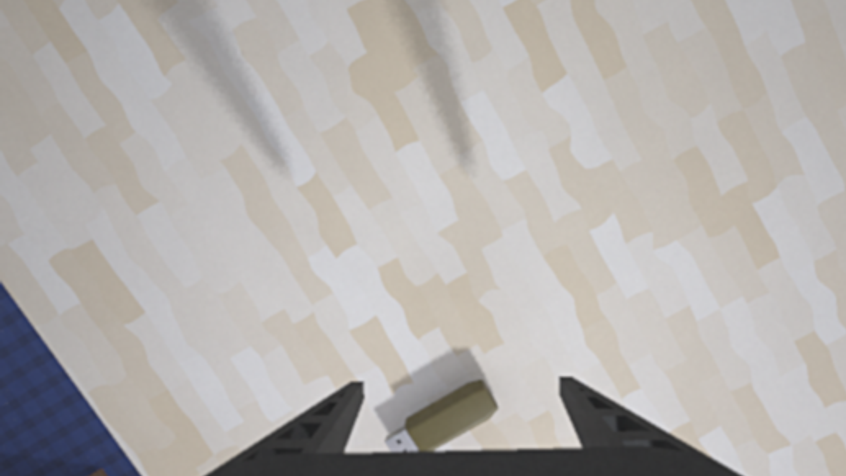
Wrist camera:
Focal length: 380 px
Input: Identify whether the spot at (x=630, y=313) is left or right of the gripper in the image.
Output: From the hand's current position, the spot at (x=630, y=313) is to the right.
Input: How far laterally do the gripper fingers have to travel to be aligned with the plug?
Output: In the left-right direction, the plug is displaced from the claw by 7 mm left.
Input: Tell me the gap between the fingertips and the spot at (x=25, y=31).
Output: Right now, the spot at (x=25, y=31) is 224 mm from the gripper tips.
